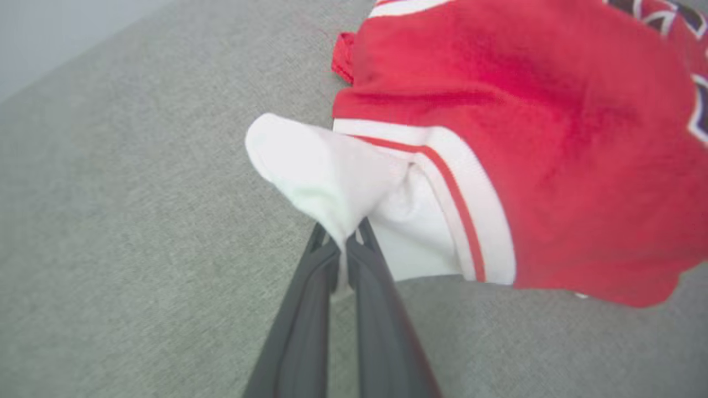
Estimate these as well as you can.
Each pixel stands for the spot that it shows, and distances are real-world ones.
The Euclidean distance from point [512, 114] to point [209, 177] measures 16.1 cm.
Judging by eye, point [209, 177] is 16.2 cm from the camera.
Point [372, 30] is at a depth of 14.6 cm.
